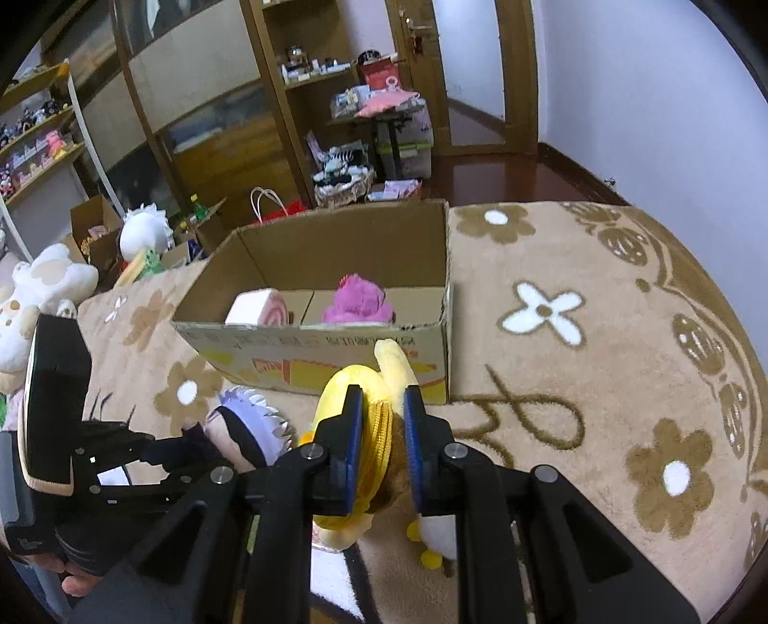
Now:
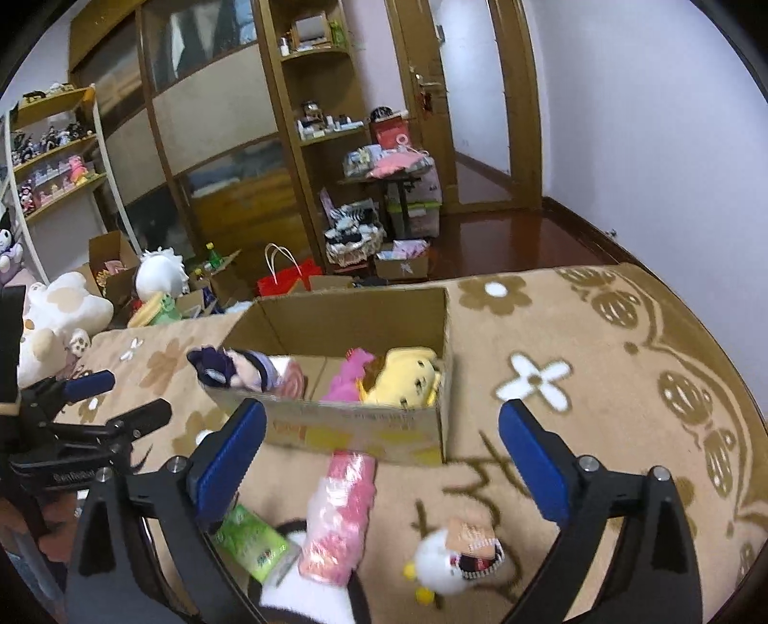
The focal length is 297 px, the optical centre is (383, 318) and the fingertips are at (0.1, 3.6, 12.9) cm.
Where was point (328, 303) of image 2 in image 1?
[313, 226]
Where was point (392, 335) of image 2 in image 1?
[386, 259]
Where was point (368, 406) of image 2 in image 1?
[358, 326]
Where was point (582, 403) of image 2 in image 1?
[597, 339]
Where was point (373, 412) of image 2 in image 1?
[365, 334]
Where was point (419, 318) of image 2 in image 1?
[416, 237]
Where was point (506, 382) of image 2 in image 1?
[513, 312]
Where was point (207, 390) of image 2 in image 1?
[182, 332]
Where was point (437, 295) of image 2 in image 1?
[435, 210]
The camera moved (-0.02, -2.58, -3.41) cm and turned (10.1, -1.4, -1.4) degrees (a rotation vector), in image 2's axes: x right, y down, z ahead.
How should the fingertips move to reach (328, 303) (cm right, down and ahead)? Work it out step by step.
Same point in image 1: (313, 226)
Lens distortion: too large to triangulate
Estimated depth ≈ 33.6 cm
Right of the camera = (x - centre x) * depth / focal length = (328 - 383) * 33.6 / 297 = -6.2 cm
Down from the camera = (y - centre y) * depth / focal length = (303 - 318) * 33.6 / 297 = -1.7 cm
From the fingertips = (right, down, depth) - fingertips = (-6.2, -1.7, 33.6) - (0.1, 3.6, 12.9) = (-6.3, -5.3, 20.7) cm
If I closed now, would that point be between the fingertips? no
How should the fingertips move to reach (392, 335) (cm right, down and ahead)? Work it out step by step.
Same point in image 1: (386, 259)
Lens distortion: small
Without the rotation = (386, 259) rotated by (-10.1, 1.4, 1.4) degrees = (394, 312)
Parallax in y = 312 - 335 = -23 px
Pixels from centre = 312 - 318 = -6 px
Depth = (focal length * move down - pixels from centre * move ahead) / parallax = (297 * (-2.58) - (-6) * (-3.41)) / (-23) = (-766.26 - 20.46) / (-23) = -786.72 / (-23) = 34.2 cm
Right of the camera = (x - centre x) * depth / focal length = (392 - 383) * 34.2 / 297 = 1.0 cm
Down from the camera = (y - centre y) * depth / focal length = (335 - 318) * 34.2 / 297 = 2.0 cm
From the fingertips = (right, down, depth) - fingertips = (1.0, 2.0, 34.2) - (0.1, 3.6, 12.9) = (0.9, -1.6, 21.3) cm
If I closed now, would that point be between the fingertips? no
